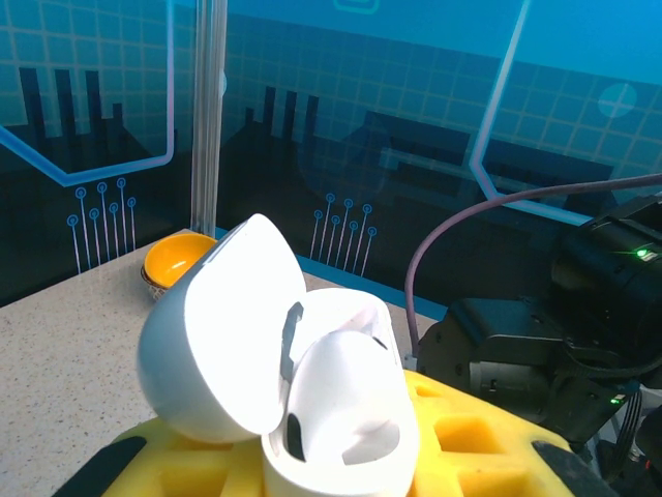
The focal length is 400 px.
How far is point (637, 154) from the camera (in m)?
0.550
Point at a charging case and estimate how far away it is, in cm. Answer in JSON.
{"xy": [229, 335], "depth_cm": 6.4}
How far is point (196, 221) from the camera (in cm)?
85.1
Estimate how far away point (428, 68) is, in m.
0.613
